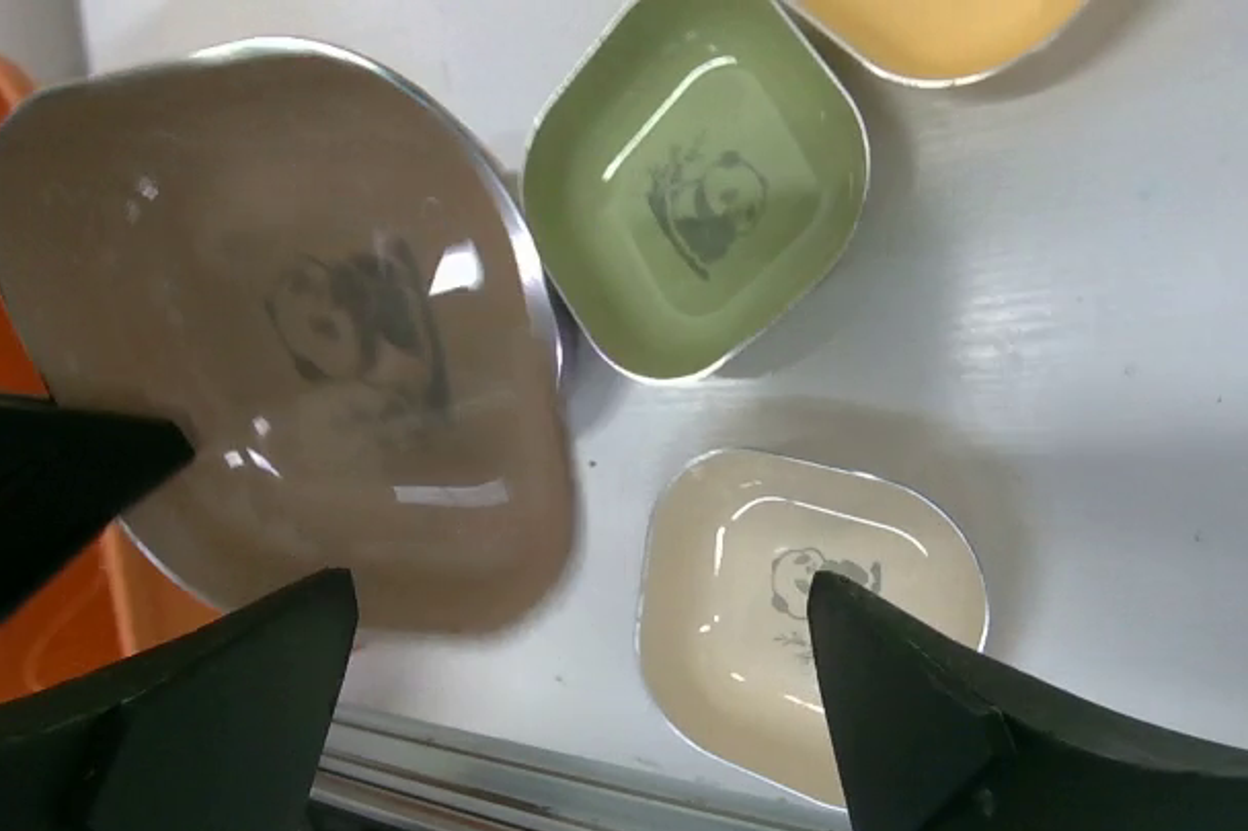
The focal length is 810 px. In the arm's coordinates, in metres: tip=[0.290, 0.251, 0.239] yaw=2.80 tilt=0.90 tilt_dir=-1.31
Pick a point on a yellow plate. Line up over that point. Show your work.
Yellow plate: pixel (941, 33)
Going straight down, the gripper lands at: (917, 458)
Error right in the image ~ 0.003 m
Error up in the image ~ 0.157 m
Image right, in the arm's axes = (cos(yaw), sin(yaw)) = (cos(2.80), sin(2.80)) = (-0.942, 0.335)
Image up, in the arm's axes = (-sin(yaw), cos(yaw)) = (-0.335, -0.942)
Move = error right * image right + error up * image up = 0.003 * (-0.942, 0.335) + 0.157 * (-0.335, -0.942) = (-0.055, -0.147) m
New position = tip + move = (0.290, 0.251) + (-0.055, -0.147) = (0.235, 0.104) m
Distance to move = sqrt((-0.055)**2 + (-0.147)**2) = 0.157 m
Already lined up (within 0.02 m)? 0.157 >= 0.02, so no
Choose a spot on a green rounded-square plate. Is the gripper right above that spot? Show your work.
Green rounded-square plate: pixel (705, 185)
Going straight down, the gripper lands at: (917, 458)
Error right in the image ~ -0.097 m
Error up in the image ~ 0.115 m
Image right, in the arm's axes = (cos(yaw), sin(yaw)) = (cos(2.80), sin(2.80)) = (-0.942, 0.335)
Image up, in the arm's axes = (-sin(yaw), cos(yaw)) = (-0.335, -0.942)
Move = error right * image right + error up * image up = -0.097 * (-0.942, 0.335) + 0.115 * (-0.335, -0.942) = (0.053, -0.141) m
New position = tip + move = (0.290, 0.251) + (0.053, -0.141) = (0.343, 0.110) m
Distance to move = sqrt(0.053**2 + (-0.141)**2) = 0.151 m
Lined up (within 0.02 m)? 0.151 >= 0.02, so no
